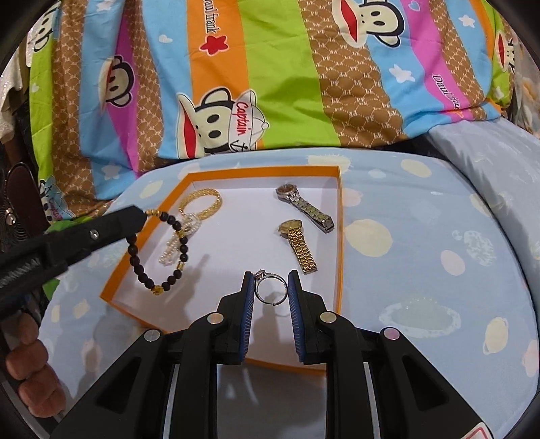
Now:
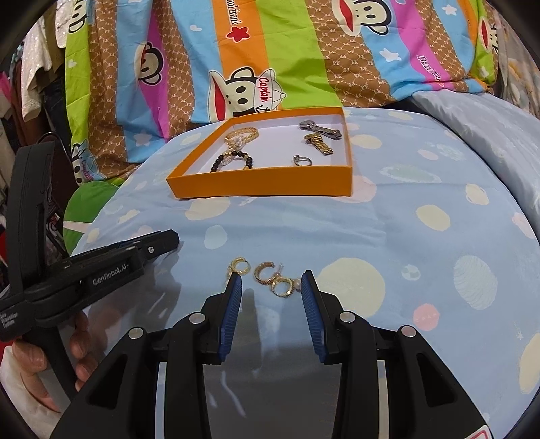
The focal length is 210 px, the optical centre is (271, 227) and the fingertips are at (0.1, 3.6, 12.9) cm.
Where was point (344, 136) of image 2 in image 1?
[337, 226]
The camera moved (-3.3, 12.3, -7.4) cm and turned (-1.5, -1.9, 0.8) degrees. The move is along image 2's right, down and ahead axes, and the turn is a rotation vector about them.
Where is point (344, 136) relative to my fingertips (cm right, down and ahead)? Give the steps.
In image 1: (337, 226)
Lens distortion: too large to triangulate
Estimated depth ≈ 26.5 cm
Right of the camera ≈ 10.3 cm
Down from the camera ≈ -12.8 cm
From the fingertips = (right, down, depth) - fingertips = (10.3, -12.8, 26.5) - (0.1, 3.6, 12.9) = (10.2, -16.4, 13.6) cm
Between the fingers? no
